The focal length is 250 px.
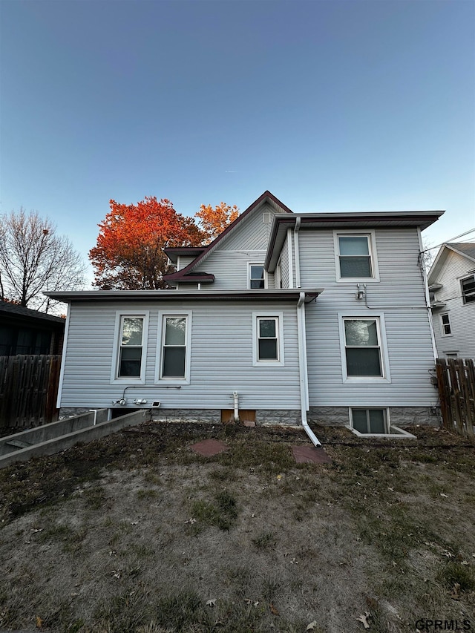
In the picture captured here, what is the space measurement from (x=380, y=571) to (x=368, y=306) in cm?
593

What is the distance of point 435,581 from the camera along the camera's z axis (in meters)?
1.89

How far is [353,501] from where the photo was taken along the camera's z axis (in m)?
3.01

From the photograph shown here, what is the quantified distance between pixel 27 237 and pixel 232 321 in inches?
802

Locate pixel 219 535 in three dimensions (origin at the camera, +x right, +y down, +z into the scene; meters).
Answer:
(-0.18, 2.11, 2.43)

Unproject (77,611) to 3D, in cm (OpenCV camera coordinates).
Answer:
(-104, 191, 163)

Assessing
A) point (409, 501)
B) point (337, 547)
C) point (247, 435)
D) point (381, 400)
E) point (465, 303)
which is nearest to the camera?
point (337, 547)

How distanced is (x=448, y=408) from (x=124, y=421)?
7566 mm

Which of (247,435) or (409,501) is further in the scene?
(247,435)

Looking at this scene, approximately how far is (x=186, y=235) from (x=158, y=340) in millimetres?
16275

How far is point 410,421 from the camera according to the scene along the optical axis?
6.35 m

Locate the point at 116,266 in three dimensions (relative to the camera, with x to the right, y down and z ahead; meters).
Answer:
(-9.84, -4.06, 20.58)

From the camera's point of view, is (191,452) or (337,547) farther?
(191,452)

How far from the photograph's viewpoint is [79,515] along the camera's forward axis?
8.79 feet

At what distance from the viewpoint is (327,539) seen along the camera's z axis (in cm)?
238

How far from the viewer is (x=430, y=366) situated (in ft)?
21.5

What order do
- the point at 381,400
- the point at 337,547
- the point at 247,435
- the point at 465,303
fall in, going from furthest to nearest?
the point at 465,303, the point at 381,400, the point at 247,435, the point at 337,547

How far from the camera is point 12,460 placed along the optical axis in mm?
3707

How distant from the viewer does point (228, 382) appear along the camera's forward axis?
632 cm

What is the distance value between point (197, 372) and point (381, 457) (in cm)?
417

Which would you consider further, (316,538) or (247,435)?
(247,435)

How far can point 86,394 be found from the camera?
6348mm

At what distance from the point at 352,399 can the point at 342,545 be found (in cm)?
462
